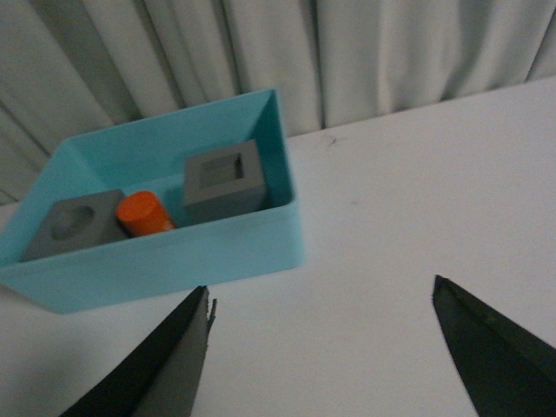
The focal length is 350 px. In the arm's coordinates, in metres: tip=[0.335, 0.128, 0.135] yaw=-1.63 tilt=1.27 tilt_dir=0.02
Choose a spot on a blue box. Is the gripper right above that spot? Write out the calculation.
Blue box: pixel (124, 268)
Going straight down, the gripper lands: below the picture
Error right in the picture ≈ -0.206 m
Error up in the picture ≈ 0.136 m
Picture right, in the arm's axes = (cos(yaw), sin(yaw)) = (cos(-1.63), sin(-1.63)) = (-0.059, -0.998)
Picture up, in the arm's axes = (-sin(yaw), cos(yaw)) = (0.998, -0.059)
Move = error right × picture right + error up × picture up = -0.206 × (-0.059, -0.998) + 0.136 × (0.998, -0.059) = (0.148, 0.198) m
New position = tip + move = (0.335, 0.128) + (0.148, 0.198) = (0.483, 0.326) m
Length of the move = √(0.148² + 0.198²) = 0.247 m
Lined up (within 0.02 m)? 0.247 ≥ 0.02, so no
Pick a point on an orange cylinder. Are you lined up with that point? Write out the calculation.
Orange cylinder: pixel (142, 212)
Going straight down, the gripper lands: below the picture
Error right in the picture ≈ -0.197 m
Error up in the picture ≈ 0.198 m
Picture right, in the arm's axes = (cos(yaw), sin(yaw)) = (cos(-1.63), sin(-1.63)) = (-0.059, -0.998)
Picture up, in the arm's axes = (-sin(yaw), cos(yaw)) = (0.998, -0.059)
Move = error right × picture right + error up × picture up = -0.197 × (-0.059, -0.998) + 0.198 × (0.998, -0.059) = (0.209, 0.185) m
New position = tip + move = (0.335, 0.128) + (0.209, 0.185) = (0.544, 0.313) m
Length of the move = √(0.209² + 0.185²) = 0.279 m
Lined up (within 0.02 m)? 0.279 ≥ 0.02, so no
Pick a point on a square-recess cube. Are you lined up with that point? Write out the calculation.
Square-recess cube: pixel (224, 186)
Going straight down, the gripper lands: below the picture
Error right in the picture ≈ -0.106 m
Error up in the picture ≈ 0.221 m
Picture right, in the arm's axes = (cos(yaw), sin(yaw)) = (cos(-1.63), sin(-1.63)) = (-0.059, -0.998)
Picture up, in the arm's axes = (-sin(yaw), cos(yaw)) = (0.998, -0.059)
Move = error right × picture right + error up × picture up = -0.106 × (-0.059, -0.998) + 0.221 × (0.998, -0.059) = (0.227, 0.093) m
New position = tip + move = (0.335, 0.128) + (0.227, 0.093) = (0.562, 0.221) m
Length of the move = √(0.227² + 0.093²) = 0.245 m
Lined up (within 0.02 m)? 0.245 ≥ 0.02, so no
